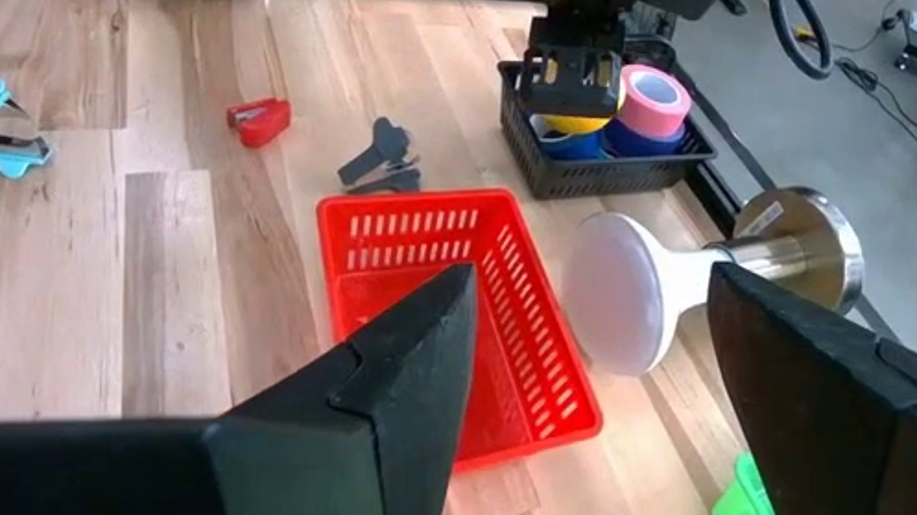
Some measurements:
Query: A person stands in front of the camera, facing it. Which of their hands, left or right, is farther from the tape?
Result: right
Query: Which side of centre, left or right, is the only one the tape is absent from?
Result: left
